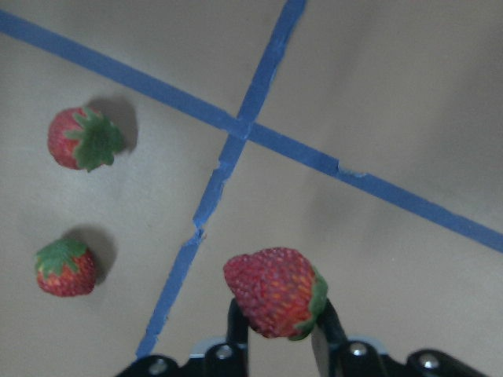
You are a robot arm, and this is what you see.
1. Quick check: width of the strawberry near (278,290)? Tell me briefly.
1.2 in wide.
